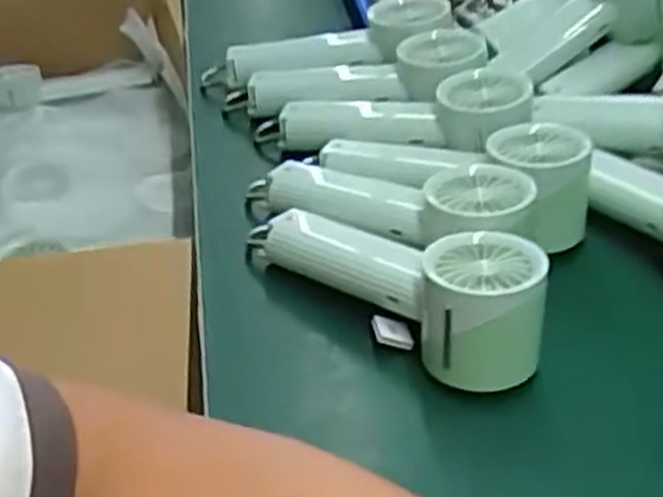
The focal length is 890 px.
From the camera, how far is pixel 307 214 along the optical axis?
1.768 ft

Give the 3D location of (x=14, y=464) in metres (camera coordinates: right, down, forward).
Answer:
(-0.106, 0.073, 0.303)

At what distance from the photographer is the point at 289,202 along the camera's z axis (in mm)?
554

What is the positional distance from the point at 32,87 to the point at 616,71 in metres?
0.581

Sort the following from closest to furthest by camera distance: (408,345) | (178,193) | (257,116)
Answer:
(408,345)
(257,116)
(178,193)

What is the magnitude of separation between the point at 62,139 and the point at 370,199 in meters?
0.494

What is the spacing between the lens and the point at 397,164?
0.584m

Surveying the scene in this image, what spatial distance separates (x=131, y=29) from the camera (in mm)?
913

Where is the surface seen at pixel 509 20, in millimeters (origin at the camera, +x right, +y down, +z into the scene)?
(148, -188, 740)

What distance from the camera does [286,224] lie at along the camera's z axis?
1.747 ft

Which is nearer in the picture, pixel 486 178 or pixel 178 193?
pixel 486 178

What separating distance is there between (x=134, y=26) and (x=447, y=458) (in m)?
0.610

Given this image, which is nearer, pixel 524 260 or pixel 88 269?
pixel 524 260

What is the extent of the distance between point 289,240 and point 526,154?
15.2 centimetres

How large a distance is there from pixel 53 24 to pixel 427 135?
52.3cm

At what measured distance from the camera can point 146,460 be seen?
322 mm

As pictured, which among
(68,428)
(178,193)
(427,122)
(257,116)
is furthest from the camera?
(178,193)

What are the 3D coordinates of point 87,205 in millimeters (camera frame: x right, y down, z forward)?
(-218, -37, 823)

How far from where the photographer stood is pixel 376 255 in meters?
0.503

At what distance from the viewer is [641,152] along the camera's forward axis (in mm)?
598

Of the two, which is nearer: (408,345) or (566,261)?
(408,345)

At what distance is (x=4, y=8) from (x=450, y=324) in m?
0.729

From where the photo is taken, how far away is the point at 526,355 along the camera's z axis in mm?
442
